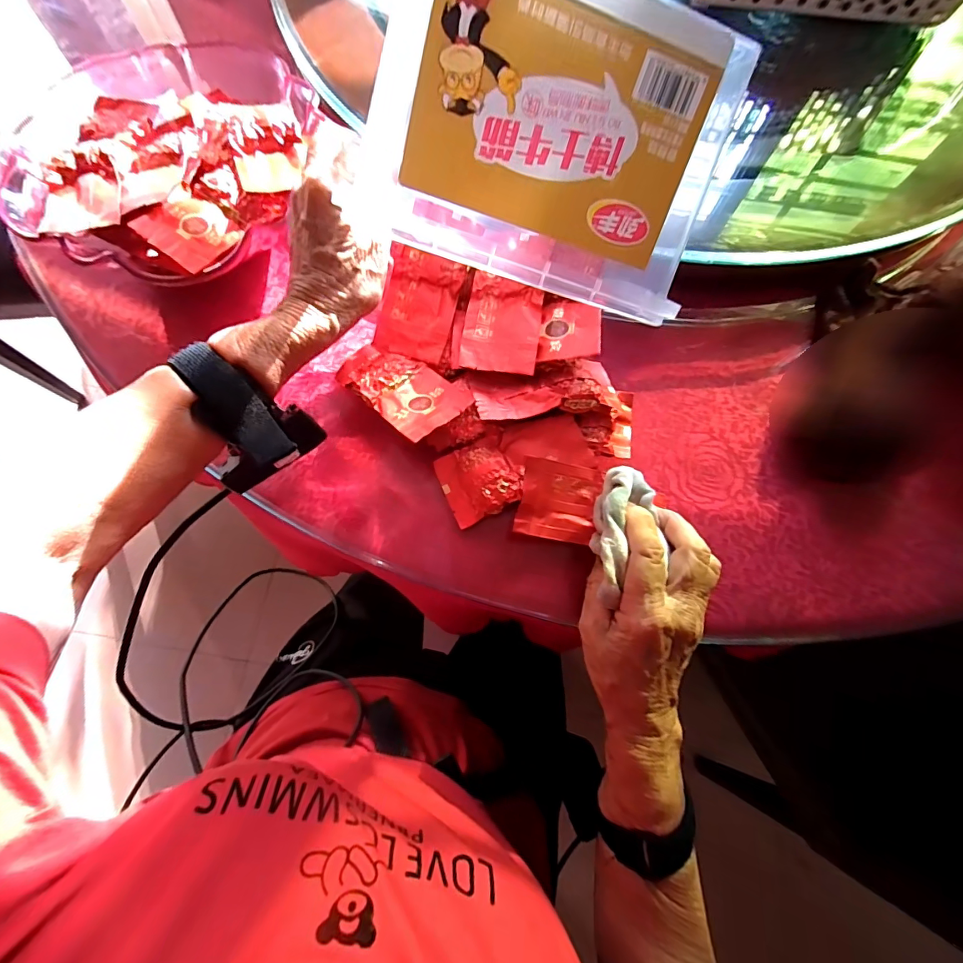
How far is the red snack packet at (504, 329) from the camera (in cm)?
32.5
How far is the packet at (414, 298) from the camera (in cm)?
34.4
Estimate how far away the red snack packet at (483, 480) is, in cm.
32.9
